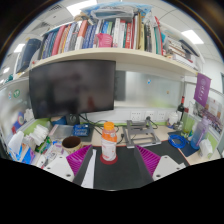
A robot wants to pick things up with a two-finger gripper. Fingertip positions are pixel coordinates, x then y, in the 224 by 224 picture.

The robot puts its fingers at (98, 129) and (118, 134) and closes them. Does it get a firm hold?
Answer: Yes

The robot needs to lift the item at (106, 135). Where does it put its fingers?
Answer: [[100, 132], [117, 130]]

